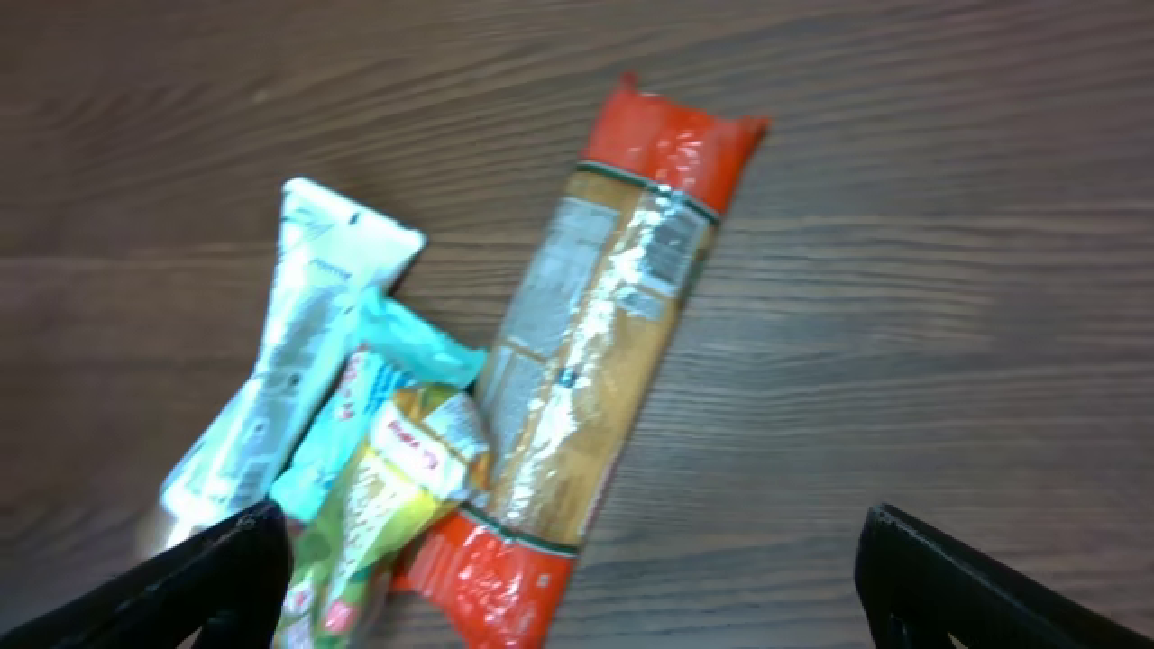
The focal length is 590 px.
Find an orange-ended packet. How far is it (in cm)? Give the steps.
Position in the image: (590, 321)
Endpoints: (499, 331), (645, 394)
Size in the image = √((645 − 499)² + (394 − 331)²) = 159 px
Physical size ≈ 8.0 cm
Distance from the camera = focal length × physical size ÷ size in the image = 590 × 8.0 ÷ 159 = 29.7 cm
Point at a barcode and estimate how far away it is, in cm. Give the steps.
Position in the image: (671, 242)
Endpoints: (654, 289), (683, 209)
Size in the image = √((683 − 654)² + (289 − 209)²) = 85 px
Physical size ≈ 4.2 cm
Distance from the camera = focal length × physical size ÷ size in the image = 590 × 4.2 ÷ 85 = 29.2 cm
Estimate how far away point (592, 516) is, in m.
0.289
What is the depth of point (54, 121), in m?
0.420
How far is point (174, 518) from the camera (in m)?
0.293
